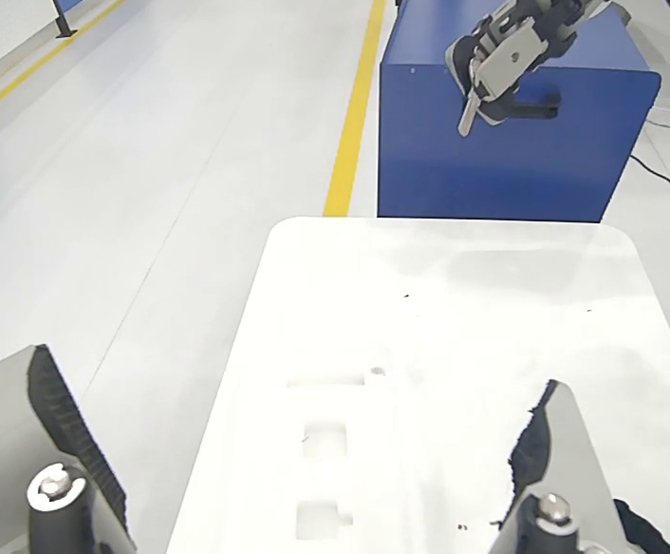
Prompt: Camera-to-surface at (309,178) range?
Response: 6.8 ft.

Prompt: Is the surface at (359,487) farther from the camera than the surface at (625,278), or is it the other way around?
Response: The surface at (625,278).

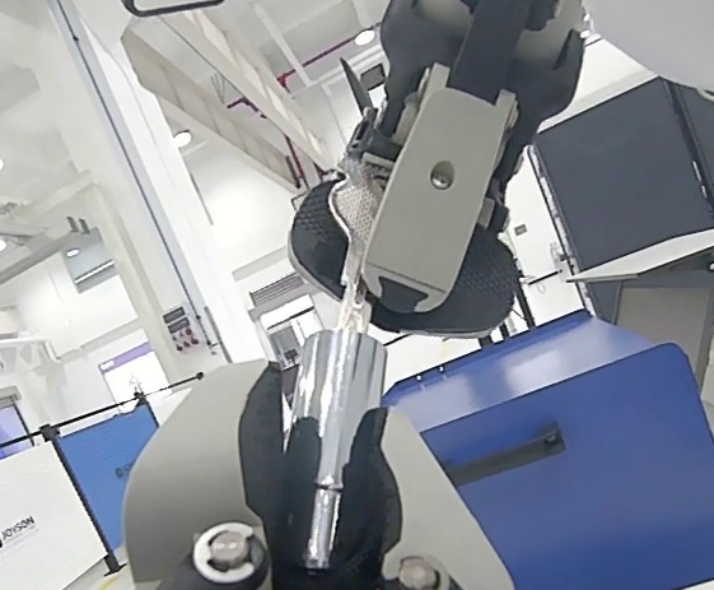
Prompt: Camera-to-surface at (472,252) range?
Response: 0.5 ft.

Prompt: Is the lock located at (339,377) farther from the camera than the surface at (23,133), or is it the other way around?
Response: The surface at (23,133).

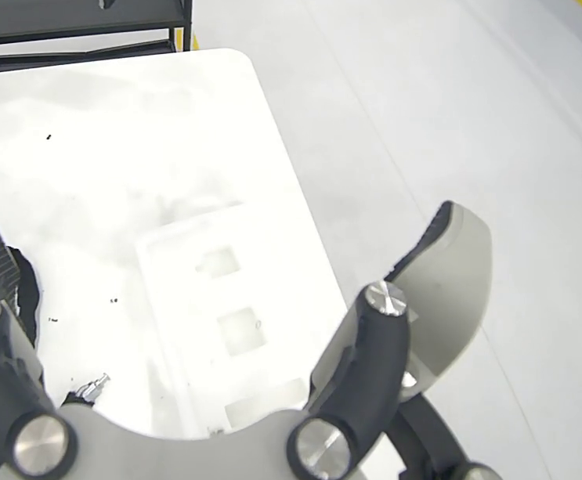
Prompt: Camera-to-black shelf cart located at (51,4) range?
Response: 3.0 ft.

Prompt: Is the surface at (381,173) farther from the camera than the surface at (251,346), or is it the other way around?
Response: The surface at (381,173).

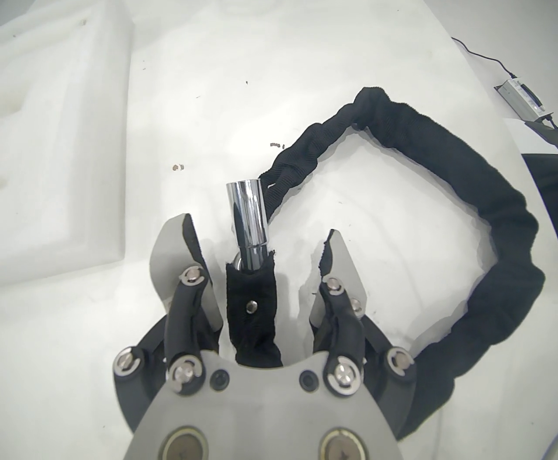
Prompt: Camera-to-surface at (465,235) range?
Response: 0.5 ft.

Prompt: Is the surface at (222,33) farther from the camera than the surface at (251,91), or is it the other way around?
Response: The surface at (222,33).

